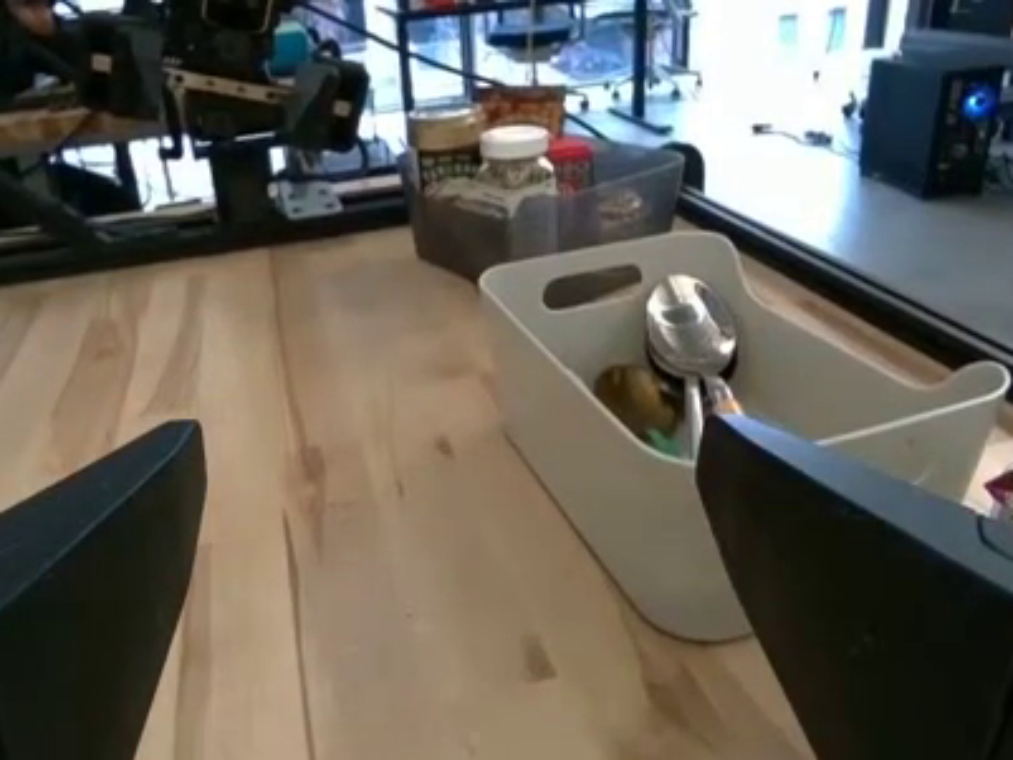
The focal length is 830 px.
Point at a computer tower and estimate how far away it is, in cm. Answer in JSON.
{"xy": [935, 97], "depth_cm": 303.7}
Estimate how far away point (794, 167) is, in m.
3.71
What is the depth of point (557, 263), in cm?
43.0
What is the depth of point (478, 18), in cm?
438.1
